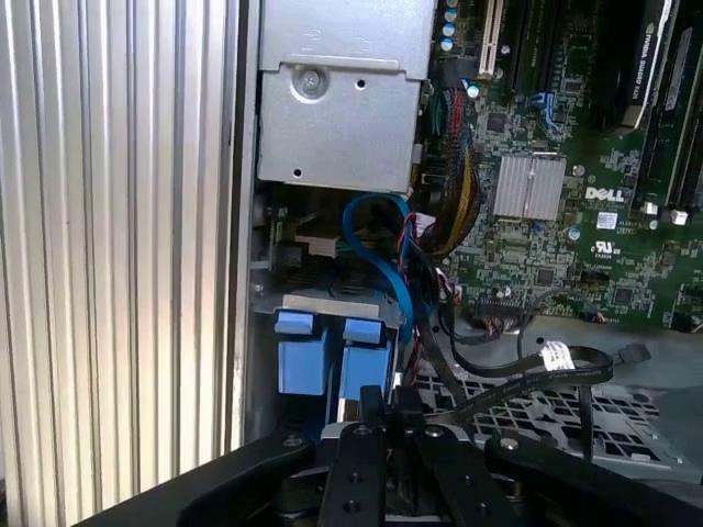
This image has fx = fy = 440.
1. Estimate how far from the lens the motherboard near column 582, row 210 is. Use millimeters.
From the viewpoint of this photo, the motherboard near column 582, row 210 is 304 millimeters away.
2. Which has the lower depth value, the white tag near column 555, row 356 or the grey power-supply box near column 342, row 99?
Of the white tag near column 555, row 356 and the grey power-supply box near column 342, row 99, the lower depth value goes to the grey power-supply box.
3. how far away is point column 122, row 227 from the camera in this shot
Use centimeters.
Seen from the camera, point column 122, row 227 lies at a depth of 36.6 centimeters.
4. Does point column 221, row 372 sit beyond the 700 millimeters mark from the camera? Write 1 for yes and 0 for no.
0
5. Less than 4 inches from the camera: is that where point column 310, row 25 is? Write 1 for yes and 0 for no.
0
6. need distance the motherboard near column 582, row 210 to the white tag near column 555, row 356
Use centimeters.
Taking depth into account, the motherboard near column 582, row 210 and the white tag near column 555, row 356 are 13.5 centimeters apart.
